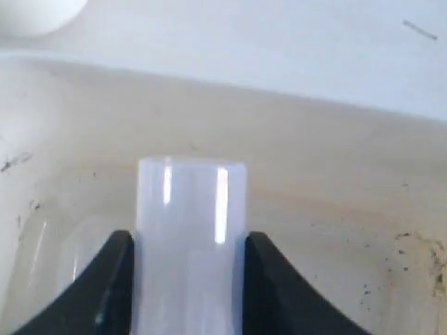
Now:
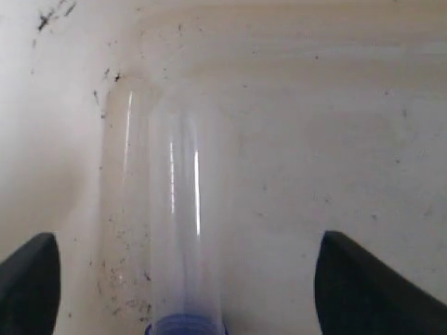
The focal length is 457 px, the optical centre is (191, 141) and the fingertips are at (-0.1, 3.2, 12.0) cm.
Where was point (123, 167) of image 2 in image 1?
[27, 283]
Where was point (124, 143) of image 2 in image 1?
[31, 263]
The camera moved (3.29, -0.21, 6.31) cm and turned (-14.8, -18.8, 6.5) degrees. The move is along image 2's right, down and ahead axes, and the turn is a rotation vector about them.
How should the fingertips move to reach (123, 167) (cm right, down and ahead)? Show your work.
In image 1: (27, 283)
Lens distortion: small
With the camera's turn undone = (27, 283) rotated by (14.8, 18.8, -6.5) degrees = (196, 163)
Shift in x = 196 − 123 = 73 px
Pixels from centre = 196 − 191 = 5 px
Depth = (focal length × move right − pixels from centre × move ahead) / shift = (457 × 3.29 − 5 × 6.31) / 73 = (1503.53 − 31.55) / 73 = 1471.98 / 73 = 20.2 cm
Right of the camera = (x − centre x) × depth / focal length = (123 − 191) × 20.2 / 457 = -3.0 cm
Down from the camera = (y − centre y) × depth / focal length = (167 − 141) × 20.2 / 457 = 1.1 cm
Offset = (right, down, depth) − fingertips = (-3.0, 1.1, 20.2) − (-0.1, 3.2, 12.0) = (-2.9, -2.1, 8.2) cm
Between the fingers? no
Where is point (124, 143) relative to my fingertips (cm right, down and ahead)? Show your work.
In image 1: (31, 263)
Lens distortion: small
With the camera's turn undone = (31, 263) rotated by (14.8, 18.8, -6.5) degrees = (197, 146)
Shift in x = 197 − 124 = 73 px
Pixels from centre = 197 − 191 = 6 px
Depth = (focal length × move right − pixels from centre × move ahead) / shift = (457 × 3.29 − 6 × 6.31) / 73 = (1503.53 − 37.86) / 73 = 1465.67 / 73 = 20.1 cm
Right of the camera = (x − centre x) × depth / focal length = (124 − 191) × 20.1 / 457 = -2.9 cm
Down from the camera = (y − centre y) × depth / focal length = (143 − 141) × 20.1 / 457 = 0.1 cm
Offset = (right, down, depth) − fingertips = (-2.9, 0.1, 20.1) − (-0.1, 3.2, 12.0) = (-2.8, -3.1, 8.1) cm
Between the fingers? no
